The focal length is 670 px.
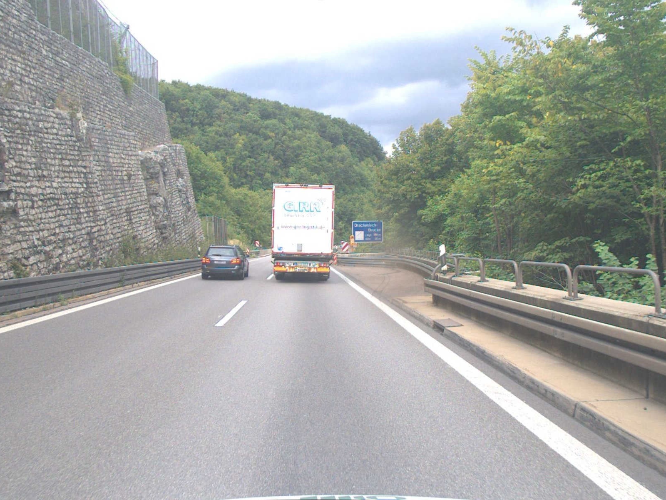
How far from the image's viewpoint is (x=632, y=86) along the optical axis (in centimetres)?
1599

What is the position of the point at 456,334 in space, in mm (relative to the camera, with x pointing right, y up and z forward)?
(2052, -1340, 11196)

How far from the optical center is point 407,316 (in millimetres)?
14846

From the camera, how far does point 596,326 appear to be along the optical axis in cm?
708

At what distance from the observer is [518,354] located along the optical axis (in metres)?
8.71

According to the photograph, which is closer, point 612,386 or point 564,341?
point 612,386

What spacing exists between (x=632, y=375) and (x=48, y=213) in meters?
16.1

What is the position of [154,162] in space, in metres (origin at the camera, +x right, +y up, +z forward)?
(-9.52, 4.44, 35.66)

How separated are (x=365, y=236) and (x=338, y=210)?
1522 inches

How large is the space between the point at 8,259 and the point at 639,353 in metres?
13.8

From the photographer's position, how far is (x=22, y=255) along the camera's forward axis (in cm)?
1606

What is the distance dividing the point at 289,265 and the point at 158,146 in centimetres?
2153

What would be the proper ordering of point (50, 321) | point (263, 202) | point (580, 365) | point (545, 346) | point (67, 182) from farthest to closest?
point (263, 202) → point (67, 182) → point (50, 321) → point (545, 346) → point (580, 365)

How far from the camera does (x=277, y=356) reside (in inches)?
367

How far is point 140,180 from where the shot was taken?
3226 cm

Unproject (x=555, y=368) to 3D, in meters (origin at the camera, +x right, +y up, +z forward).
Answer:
(2.52, -1.28, 7.69)

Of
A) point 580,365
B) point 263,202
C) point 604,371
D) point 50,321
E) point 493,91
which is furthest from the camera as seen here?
point 263,202

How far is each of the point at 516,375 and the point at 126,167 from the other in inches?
994

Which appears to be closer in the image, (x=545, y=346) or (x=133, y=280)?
(x=545, y=346)

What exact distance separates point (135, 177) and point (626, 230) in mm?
22153

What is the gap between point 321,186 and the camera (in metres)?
26.9

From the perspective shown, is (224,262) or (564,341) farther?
(224,262)

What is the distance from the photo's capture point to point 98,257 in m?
21.9
